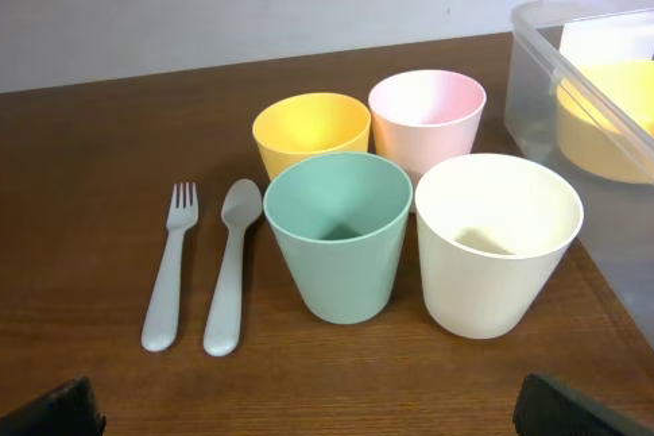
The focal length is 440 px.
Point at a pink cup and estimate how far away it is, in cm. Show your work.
Position in the image: (426, 103)
Edges: (376, 147), (478, 83)
Span in pixels = √((478 − 376)² + (147 − 83)²) = 120 px
Actual span ≈ 8.0 cm
Distance = focal length × actual span ÷ span in pixels = 440 × 8.0 ÷ 120 = 29.3 cm
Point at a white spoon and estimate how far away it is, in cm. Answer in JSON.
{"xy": [240, 209], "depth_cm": 35.2}
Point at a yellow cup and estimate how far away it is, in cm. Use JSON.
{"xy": [316, 123], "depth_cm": 31.9}
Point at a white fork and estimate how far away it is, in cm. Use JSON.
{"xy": [159, 323], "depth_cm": 28.4}
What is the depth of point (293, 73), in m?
0.541
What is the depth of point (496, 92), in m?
0.448
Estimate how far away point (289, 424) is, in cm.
23.3
